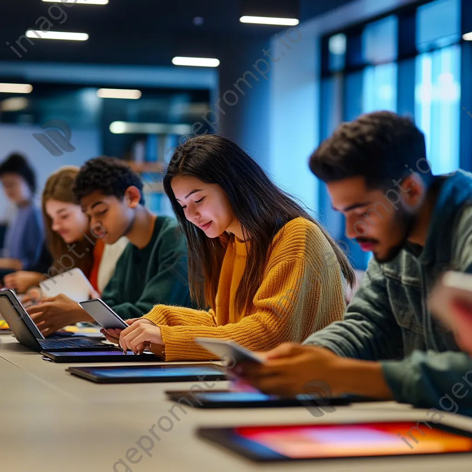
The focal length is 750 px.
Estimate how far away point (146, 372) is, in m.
1.81
